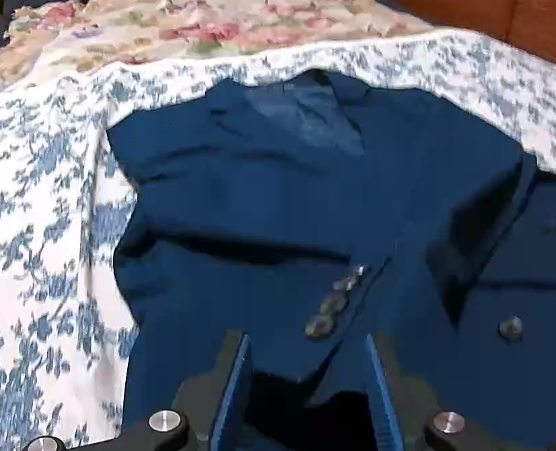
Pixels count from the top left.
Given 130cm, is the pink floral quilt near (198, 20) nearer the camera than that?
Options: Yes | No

Yes

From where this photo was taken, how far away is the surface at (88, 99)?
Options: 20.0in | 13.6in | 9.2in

20.0in

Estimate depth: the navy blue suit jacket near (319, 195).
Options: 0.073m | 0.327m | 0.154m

0.327m

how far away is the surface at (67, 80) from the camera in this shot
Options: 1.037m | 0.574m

0.574m

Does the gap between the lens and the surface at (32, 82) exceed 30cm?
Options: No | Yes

Yes

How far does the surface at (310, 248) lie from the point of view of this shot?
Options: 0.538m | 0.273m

0.273m

